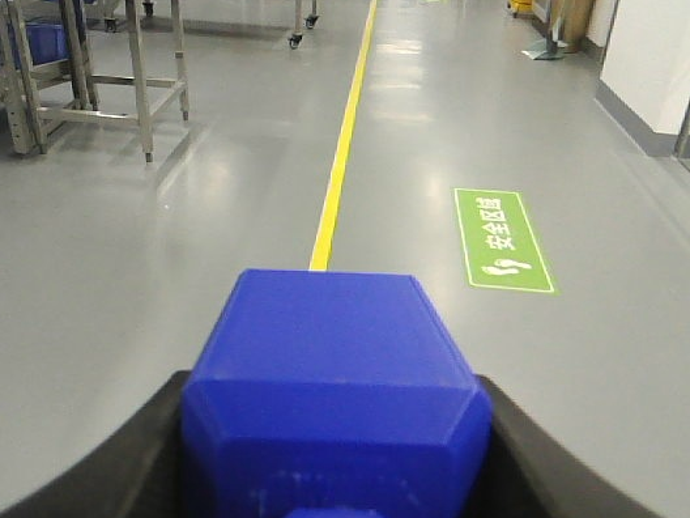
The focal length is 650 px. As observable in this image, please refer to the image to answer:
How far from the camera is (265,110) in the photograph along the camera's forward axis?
342.3cm

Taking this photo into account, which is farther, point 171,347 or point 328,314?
point 171,347

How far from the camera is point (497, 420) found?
98 millimetres

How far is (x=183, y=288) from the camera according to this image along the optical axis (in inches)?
76.14

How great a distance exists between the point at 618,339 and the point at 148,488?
193.6 centimetres

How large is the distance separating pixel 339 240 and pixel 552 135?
1.61 m

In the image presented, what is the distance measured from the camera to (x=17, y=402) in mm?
1495

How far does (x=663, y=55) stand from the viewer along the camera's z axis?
3087mm

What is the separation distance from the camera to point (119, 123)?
2.73 m

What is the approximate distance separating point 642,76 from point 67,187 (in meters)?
2.75

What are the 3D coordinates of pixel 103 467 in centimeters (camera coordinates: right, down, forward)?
(-3.0, 2.6, 8.2)

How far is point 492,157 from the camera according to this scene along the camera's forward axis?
3.01 metres

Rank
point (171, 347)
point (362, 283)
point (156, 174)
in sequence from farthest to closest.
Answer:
point (156, 174) → point (171, 347) → point (362, 283)

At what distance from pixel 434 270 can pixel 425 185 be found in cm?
68.3

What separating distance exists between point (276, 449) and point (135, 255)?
6.873 feet

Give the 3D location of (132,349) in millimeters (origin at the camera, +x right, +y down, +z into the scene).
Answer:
(-546, 234, 1671)

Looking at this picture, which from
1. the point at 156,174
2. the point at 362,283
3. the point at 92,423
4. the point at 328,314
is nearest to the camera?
the point at 328,314

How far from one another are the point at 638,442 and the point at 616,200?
4.573 feet

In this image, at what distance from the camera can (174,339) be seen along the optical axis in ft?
5.63

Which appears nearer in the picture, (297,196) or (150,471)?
(150,471)

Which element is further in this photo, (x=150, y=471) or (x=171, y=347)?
(x=171, y=347)

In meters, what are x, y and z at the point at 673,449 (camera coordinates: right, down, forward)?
(0.737, 0.427, 1.487)

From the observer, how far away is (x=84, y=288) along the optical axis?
1.91m
